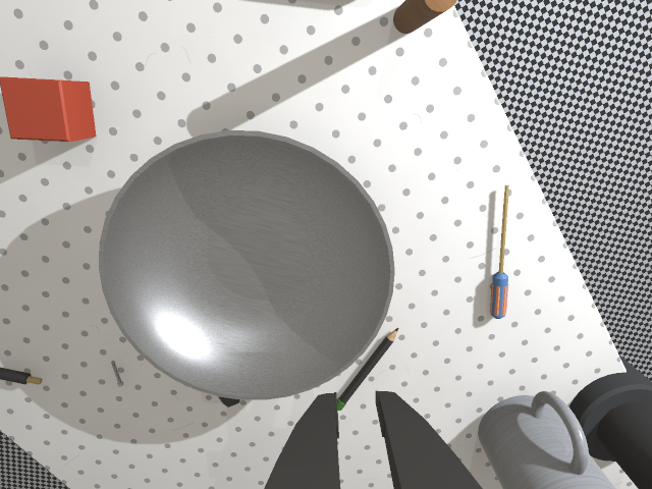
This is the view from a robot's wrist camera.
The bolt seen at [117, 374] appears at a camera distance of 14 in.
distance from the mug seen at [538, 445] to the bolt seen at [117, 374] is roughly 14 in
The camera sees the bowl seen at [247, 265] at a depth of 13 in.
Of the pencil seen at [366, 369] and the cylinder seen at [419, 13], nearest the camera position is the cylinder.
distance from the plug seen at [18, 377] to the cube seen at [48, 109] is roughly 9 in
Of the plug seen at [18, 377] and the cube seen at [48, 109], the one nearer the lens is the cube.
Between the point at [133, 44] and the screwdriver seen at [500, 276], the object deeper in the scene is the screwdriver seen at [500, 276].
